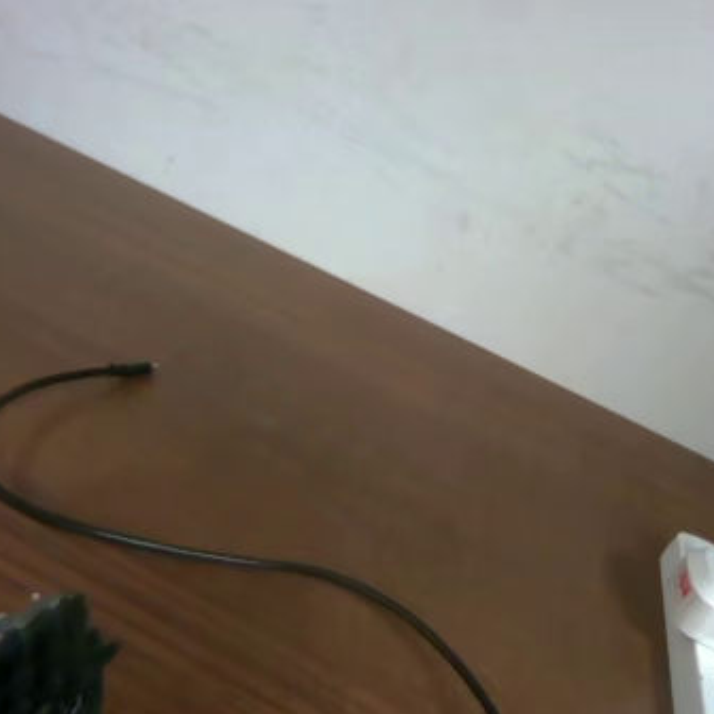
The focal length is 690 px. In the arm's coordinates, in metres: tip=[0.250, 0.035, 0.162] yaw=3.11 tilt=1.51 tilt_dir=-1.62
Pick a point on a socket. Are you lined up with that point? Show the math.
Socket: pixel (710, 661)
Going straight down, the gripper lands: below the image
Offset right in the image: about 0.217 m
Offset up in the image: about 0.179 m
Image right, in the arm's axes = (cos(yaw), sin(yaw)) = (cos(3.11), sin(3.11)) = (-1.000, 0.032)
Image up, in the arm's axes = (-sin(yaw), cos(yaw)) = (-0.032, -1.000)
Move = offset right * image right + offset up * image up = 0.217 * (-1.000, 0.032) + 0.179 * (-0.032, -1.000) = (-0.223, -0.172) m
Goal = tip + move = (0.250, 0.035) + (-0.223, -0.172) = (0.027, -0.137) m
Distance to move = sqrt((-0.223)^2 + (-0.172)^2) = 0.282 m
Lined up (within 0.02 m)? 0.282 >= 0.02, so no
